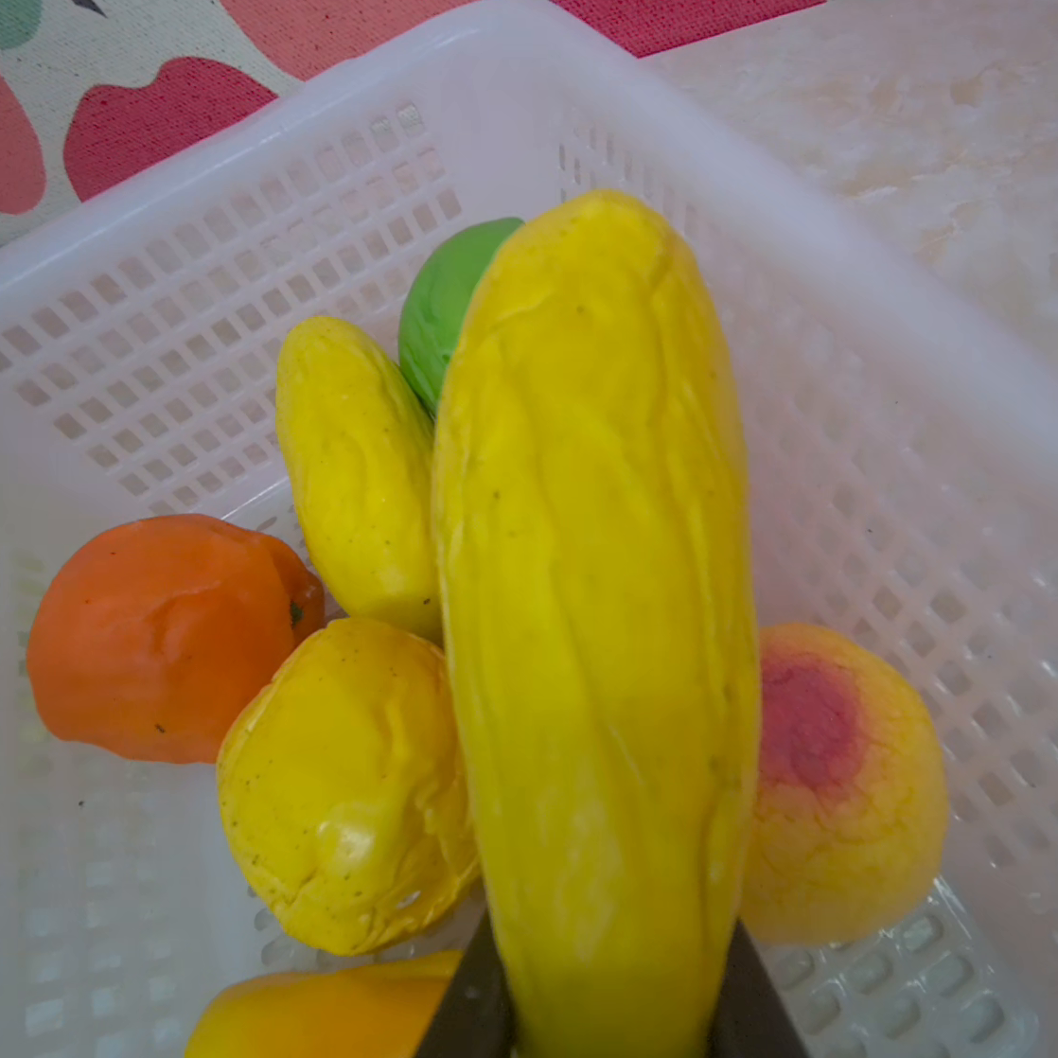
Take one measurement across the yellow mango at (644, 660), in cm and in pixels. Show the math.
Physical span ≈ 3.3 cm
Edges: (451, 673), (757, 653)
Apparent span = √((757 - 451)² + (673 - 653)²) = 307 px
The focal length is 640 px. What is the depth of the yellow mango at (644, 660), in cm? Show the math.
Distance = focal length × physical span / apparent span = 640 × 3.3 / 307 = 6.9 cm
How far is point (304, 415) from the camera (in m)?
0.207
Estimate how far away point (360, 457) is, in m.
0.195
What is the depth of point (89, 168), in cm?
44.2
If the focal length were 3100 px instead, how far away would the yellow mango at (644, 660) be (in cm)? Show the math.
Distance = focal length × physical span / apparent span = 3100 × 3.3 / 307 = 33.3 cm
